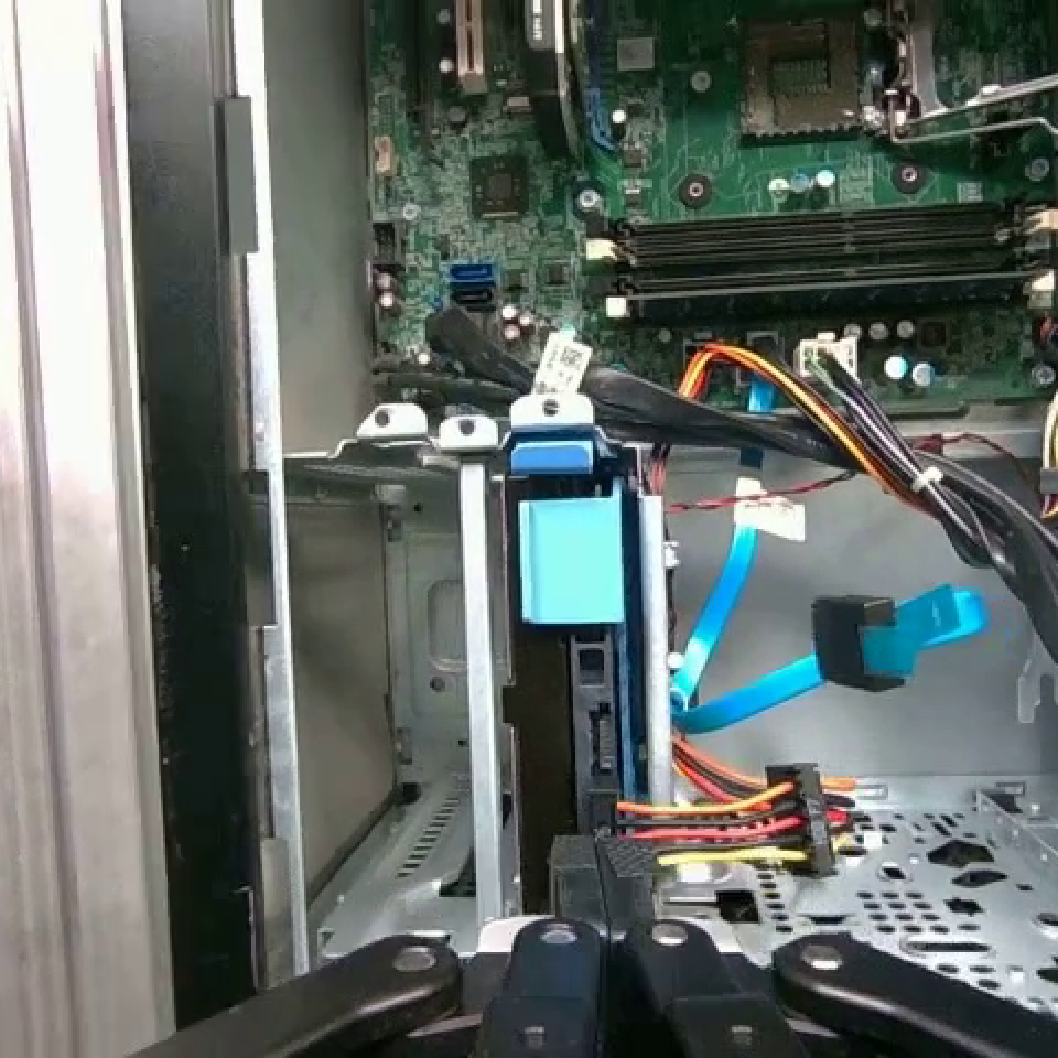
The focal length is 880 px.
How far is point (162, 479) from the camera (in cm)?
17.4
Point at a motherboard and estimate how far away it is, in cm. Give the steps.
Position in the image: (651, 177)
Edges: (371, 207), (1056, 207)
Span in the image = 1056 - 371 = 685 px
True span ≈ 24.1 cm
Depth = focal length × true span / span in the image = 880 × 24.1 / 685 = 31.0 cm
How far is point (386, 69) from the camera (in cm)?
32.4
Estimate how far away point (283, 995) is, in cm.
9.7
